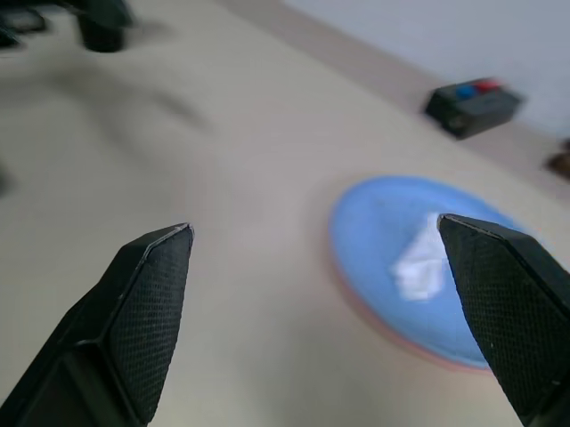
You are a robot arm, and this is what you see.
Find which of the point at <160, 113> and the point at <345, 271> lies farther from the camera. the point at <160, 113>
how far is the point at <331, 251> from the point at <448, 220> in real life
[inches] about 8.3 in
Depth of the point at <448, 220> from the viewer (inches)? about 3.8 in
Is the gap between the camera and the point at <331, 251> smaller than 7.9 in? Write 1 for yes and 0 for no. 0
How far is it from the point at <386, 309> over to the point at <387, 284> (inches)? about 1.1 in
